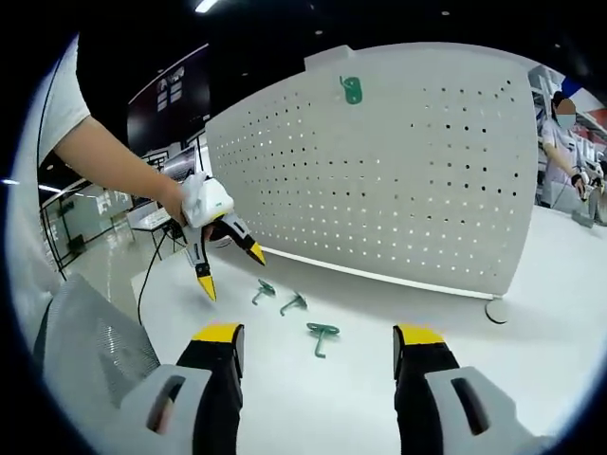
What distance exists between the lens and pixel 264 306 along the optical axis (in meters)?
0.31

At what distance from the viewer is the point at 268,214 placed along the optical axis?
44.3 centimetres

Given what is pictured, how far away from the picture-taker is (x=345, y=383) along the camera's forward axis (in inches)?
6.92

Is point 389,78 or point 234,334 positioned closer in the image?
point 234,334

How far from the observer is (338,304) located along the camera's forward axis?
0.30 m

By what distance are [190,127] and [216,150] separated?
0.29 m

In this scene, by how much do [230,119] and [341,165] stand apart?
1.006 ft

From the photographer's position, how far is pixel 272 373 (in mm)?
197

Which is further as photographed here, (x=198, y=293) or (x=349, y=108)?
(x=198, y=293)

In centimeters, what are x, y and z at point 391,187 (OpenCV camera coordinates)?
(11.1, -6.5, 27.0)

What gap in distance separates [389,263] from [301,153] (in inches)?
9.53

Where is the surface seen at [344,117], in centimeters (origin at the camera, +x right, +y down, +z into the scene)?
(4.5, -17.2, 26.2)

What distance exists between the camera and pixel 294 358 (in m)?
0.22

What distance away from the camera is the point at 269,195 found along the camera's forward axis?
0.42 meters

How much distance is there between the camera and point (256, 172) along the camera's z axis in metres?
0.41

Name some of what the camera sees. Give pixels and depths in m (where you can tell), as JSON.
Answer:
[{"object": "white pegboard", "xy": [398, 180], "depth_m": 0.259}, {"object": "round grommet", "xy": [493, 313]}]

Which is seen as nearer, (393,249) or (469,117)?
(469,117)

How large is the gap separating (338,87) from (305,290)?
0.34 m
